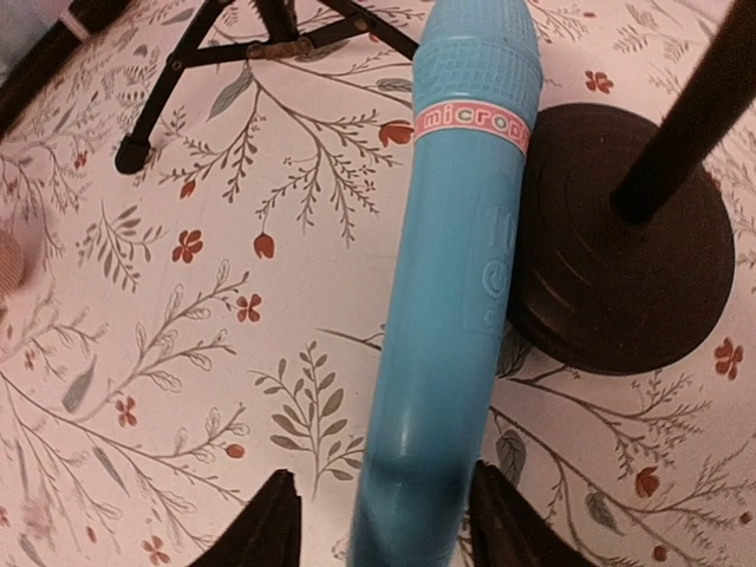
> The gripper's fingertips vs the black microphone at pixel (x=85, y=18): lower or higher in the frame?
lower
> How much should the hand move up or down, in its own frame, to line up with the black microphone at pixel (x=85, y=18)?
up 19.6 centimeters
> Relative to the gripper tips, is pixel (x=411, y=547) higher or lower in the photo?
lower
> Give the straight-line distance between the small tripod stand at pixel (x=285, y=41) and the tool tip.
19.3 centimeters
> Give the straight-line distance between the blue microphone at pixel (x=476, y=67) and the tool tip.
12.1 centimeters
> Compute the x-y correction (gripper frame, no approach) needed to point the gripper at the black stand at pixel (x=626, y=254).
right 8.4 centimeters and up 4.4 centimeters
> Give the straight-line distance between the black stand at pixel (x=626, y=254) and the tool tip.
10.7 centimeters
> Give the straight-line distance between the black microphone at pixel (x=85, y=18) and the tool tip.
40.7 centimeters
